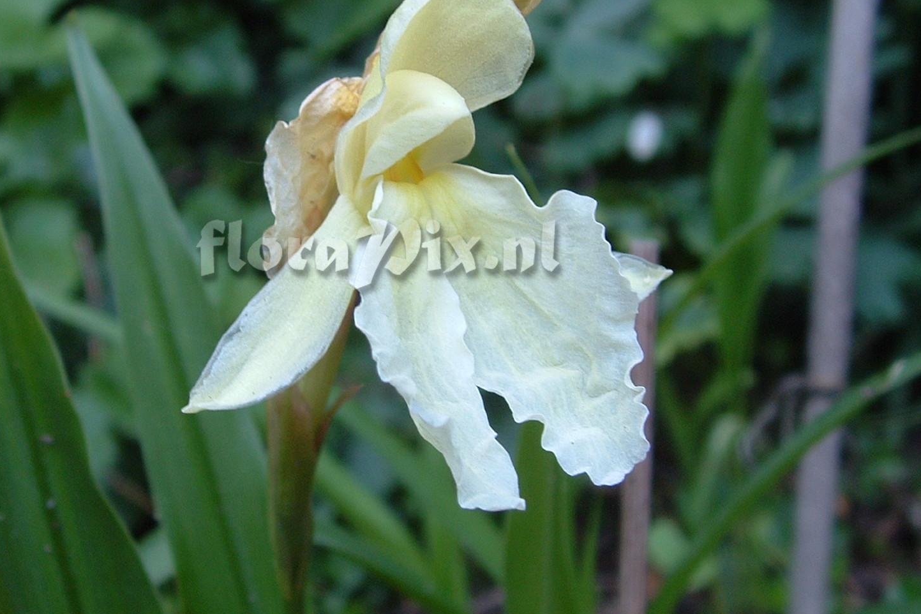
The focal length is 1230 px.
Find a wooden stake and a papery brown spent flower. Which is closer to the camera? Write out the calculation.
Wooden stake: pixel (833, 288), depth ~ 40.0 cm
Papery brown spent flower: pixel (307, 161), depth ~ 18.0 cm
Compare the depths: 18.0 < 40.0
Closer: papery brown spent flower
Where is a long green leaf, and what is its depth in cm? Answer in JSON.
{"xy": [740, 207], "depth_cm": 38.8}
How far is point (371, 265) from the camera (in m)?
0.169
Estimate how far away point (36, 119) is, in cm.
52.9
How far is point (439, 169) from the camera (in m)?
0.191
